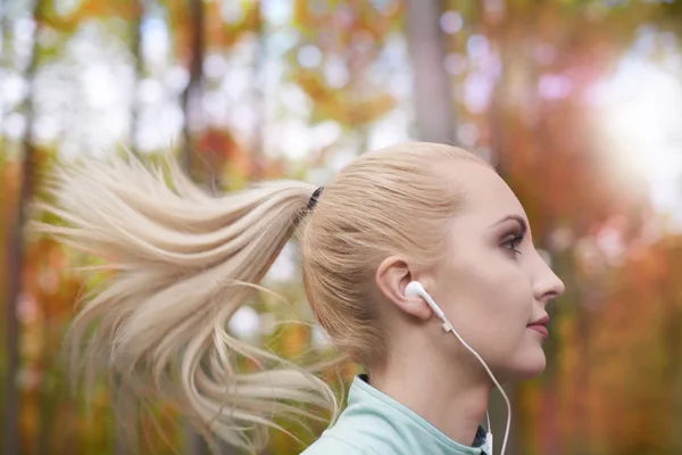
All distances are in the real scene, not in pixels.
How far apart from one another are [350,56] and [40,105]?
232cm

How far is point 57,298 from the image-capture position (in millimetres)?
5996

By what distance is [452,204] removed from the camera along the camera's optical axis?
123 centimetres

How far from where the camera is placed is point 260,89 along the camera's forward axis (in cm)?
562

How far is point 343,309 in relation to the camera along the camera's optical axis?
1.27m

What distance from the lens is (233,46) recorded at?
565 cm

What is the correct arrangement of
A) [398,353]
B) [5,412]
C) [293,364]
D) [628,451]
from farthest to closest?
[5,412], [628,451], [293,364], [398,353]

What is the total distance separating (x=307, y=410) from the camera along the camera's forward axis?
153 cm

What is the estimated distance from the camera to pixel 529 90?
502 centimetres

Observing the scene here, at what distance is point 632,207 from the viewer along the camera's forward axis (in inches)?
190

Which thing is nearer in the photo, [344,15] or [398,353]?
[398,353]

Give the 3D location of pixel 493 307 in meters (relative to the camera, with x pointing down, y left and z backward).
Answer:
(0.12, -0.22, -1.15)

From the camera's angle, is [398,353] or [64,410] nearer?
[398,353]

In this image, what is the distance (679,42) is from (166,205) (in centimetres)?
438

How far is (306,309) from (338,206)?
3.02 metres

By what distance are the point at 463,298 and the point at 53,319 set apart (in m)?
5.41

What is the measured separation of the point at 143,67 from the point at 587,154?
319cm

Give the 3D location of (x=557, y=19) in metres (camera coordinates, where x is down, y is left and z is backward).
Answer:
(-1.32, -1.38, -5.00)

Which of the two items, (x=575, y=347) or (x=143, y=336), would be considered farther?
(x=575, y=347)

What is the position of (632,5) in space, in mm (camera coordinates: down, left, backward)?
(-1414, -1855, -4996)

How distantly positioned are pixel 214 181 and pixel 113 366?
1.44 ft

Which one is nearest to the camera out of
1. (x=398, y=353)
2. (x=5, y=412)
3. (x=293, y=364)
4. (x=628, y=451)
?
(x=398, y=353)

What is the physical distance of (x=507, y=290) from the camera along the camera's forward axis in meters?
1.16
